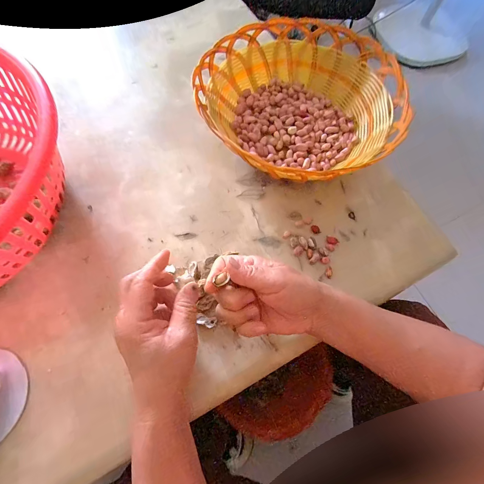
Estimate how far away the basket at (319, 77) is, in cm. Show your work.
Opposite edges: (194, 99), (410, 99)
True size ≈ 30.0 cm
Size in pixels = 410 − 194 = 216 px
Focal length ≈ 260 px
Distance from the camera = focal length × true size / size in pixels = 260 × 30.0 / 216 = 36.1 cm
